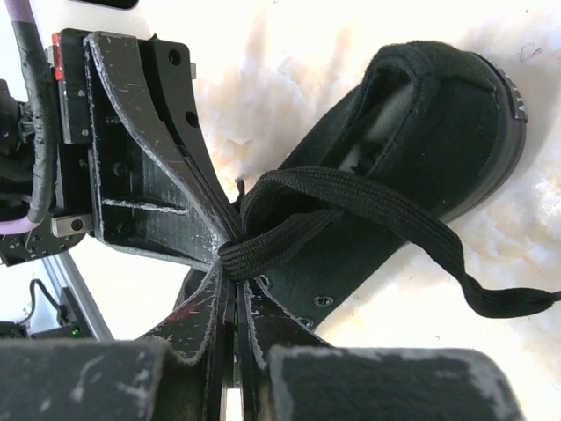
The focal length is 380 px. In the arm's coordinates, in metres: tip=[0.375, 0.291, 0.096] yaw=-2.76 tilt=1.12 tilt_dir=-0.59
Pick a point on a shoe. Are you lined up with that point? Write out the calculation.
Shoe: at (407, 154)
Where the gripper would land if it went straight down: (352, 250)
Offset right in the picture ≈ 0.061 m
Offset up in the picture ≈ 0.039 m
Picture right, in the arm's axes = (cos(yaw), sin(yaw)) = (cos(-2.76), sin(-2.76)) = (-0.928, -0.372)
Picture up, in the arm's axes = (-sin(yaw), cos(yaw)) = (0.372, -0.928)
Move = offset right × picture right + offset up × picture up = 0.061 × (-0.928, -0.372) + 0.039 × (0.372, -0.928) = (-0.042, -0.059) m
New position = tip + move = (0.375, 0.291) + (-0.042, -0.059) = (0.333, 0.232) m
Length of the move = √((-0.042)² + (-0.059)²) = 0.072 m
Lined up (within 0.02 m)? 0.072 ≥ 0.02, so no
